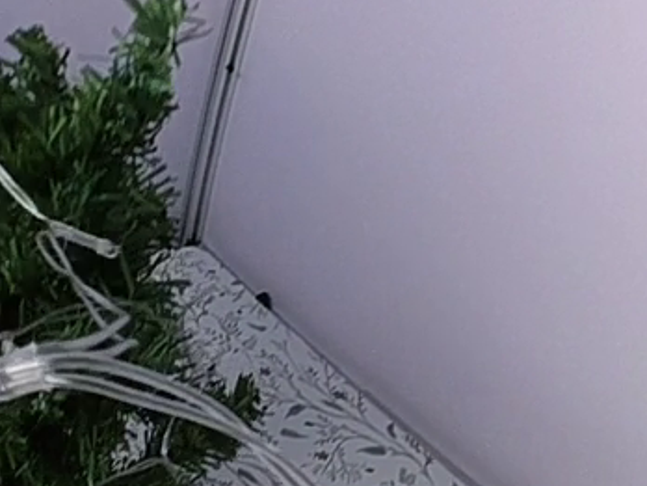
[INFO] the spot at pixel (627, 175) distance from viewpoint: 51.4 cm
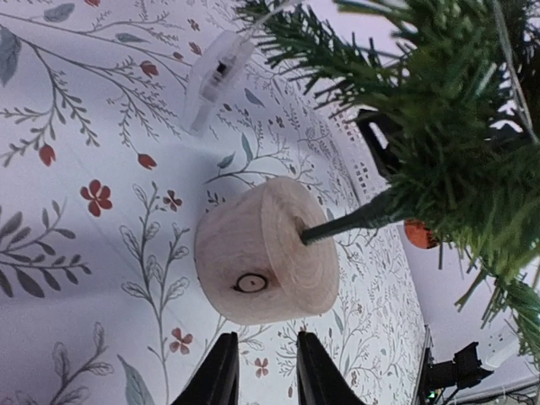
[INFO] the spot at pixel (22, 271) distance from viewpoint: 7.8 cm
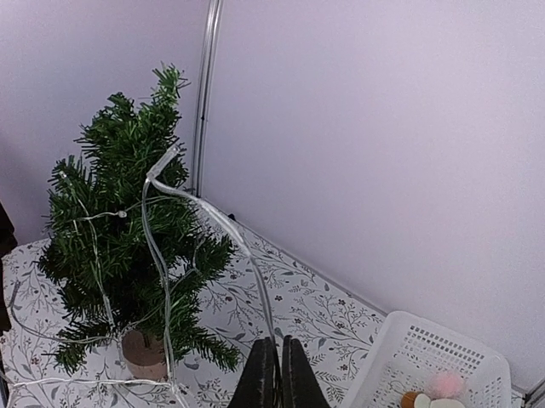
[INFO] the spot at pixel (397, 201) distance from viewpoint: 55.8 cm
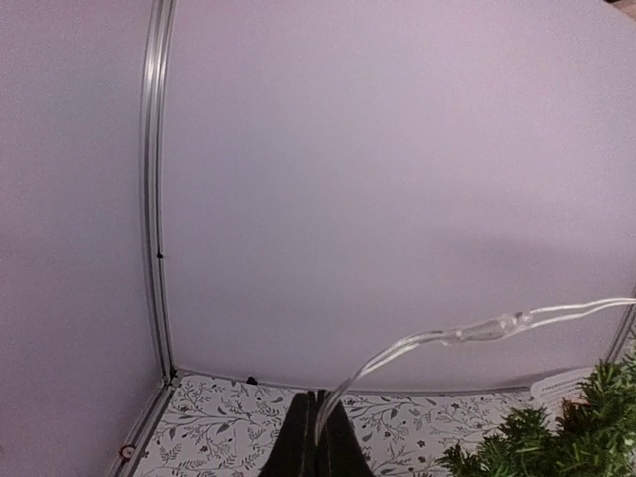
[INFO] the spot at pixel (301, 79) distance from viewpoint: 51.9 cm
